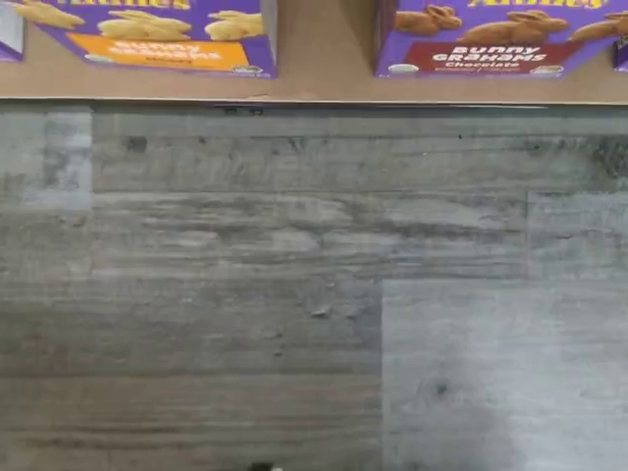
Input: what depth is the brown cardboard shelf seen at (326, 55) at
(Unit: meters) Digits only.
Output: 0.439
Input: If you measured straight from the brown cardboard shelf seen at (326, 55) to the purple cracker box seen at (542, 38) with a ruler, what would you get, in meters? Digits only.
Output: 0.157
